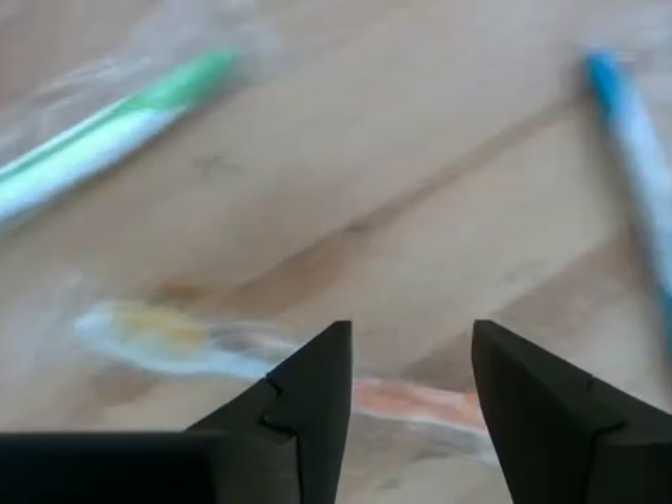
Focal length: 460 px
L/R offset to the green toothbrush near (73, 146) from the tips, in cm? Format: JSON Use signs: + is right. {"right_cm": -8.8}
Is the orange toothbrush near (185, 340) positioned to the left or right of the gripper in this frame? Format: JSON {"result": "left"}
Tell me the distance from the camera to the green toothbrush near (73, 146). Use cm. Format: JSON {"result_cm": 11.8}
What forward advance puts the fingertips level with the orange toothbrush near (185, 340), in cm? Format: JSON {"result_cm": 1.7}
